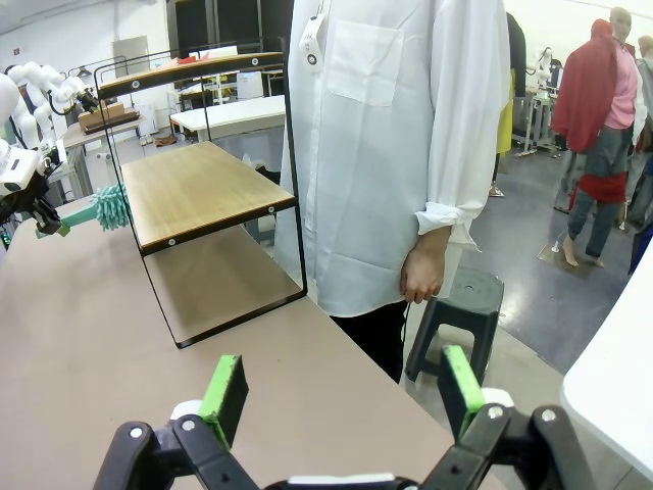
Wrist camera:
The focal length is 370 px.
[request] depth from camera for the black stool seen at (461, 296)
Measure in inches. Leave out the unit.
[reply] 47.9
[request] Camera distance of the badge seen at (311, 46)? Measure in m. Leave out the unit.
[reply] 0.558
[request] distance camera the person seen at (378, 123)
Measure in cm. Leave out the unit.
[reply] 55.7
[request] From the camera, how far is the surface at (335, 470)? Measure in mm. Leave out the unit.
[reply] 324
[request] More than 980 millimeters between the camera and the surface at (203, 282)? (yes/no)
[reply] no
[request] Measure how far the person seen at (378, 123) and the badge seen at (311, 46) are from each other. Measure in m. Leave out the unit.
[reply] 0.180
